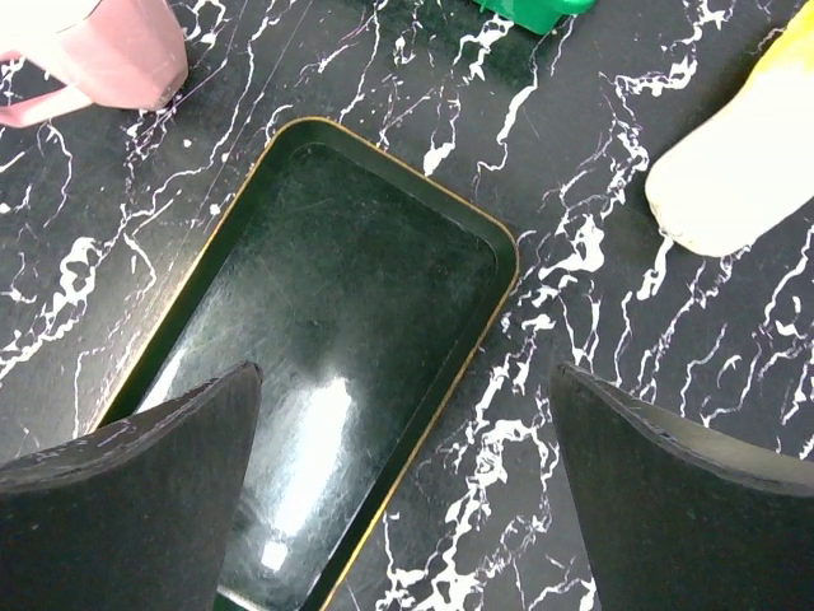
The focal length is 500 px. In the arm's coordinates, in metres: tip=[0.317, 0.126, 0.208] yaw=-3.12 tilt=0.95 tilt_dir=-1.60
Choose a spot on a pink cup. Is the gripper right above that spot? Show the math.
Pink cup: pixel (117, 54)
Spot straight below the gripper: (391, 362)
Gap right in the image ≈ -0.142 m
Gap up in the image ≈ 0.161 m
Image right, in the arm's axes = (cos(yaw), sin(yaw)) = (cos(-3.12), sin(-3.12)) = (-1.000, -0.022)
Image up, in the arm's axes = (-sin(yaw), cos(yaw)) = (0.022, -1.000)
Move = gap right × image right + gap up × image up = -0.142 × (-1.000, -0.022) + 0.161 × (0.022, -1.000) = (0.146, -0.158) m
New position = tip + move = (0.317, 0.126) + (0.146, -0.158) = (0.463, -0.032) m
Length of the move = √(0.146² + (-0.158)²) = 0.215 m
Lined up (within 0.02 m)? 0.215 ≥ 0.02, so no
